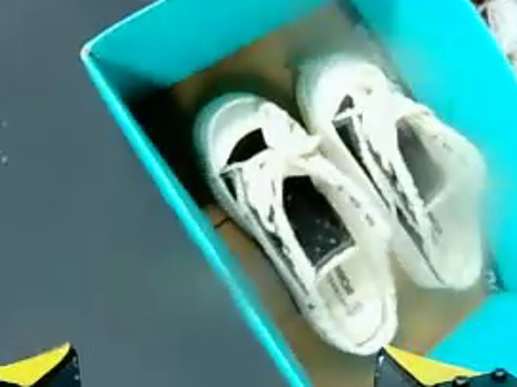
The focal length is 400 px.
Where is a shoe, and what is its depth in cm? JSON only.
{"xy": [319, 229], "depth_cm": 31.2}
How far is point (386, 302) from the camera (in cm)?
34.3
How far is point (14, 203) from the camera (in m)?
0.35
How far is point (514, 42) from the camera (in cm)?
105.5
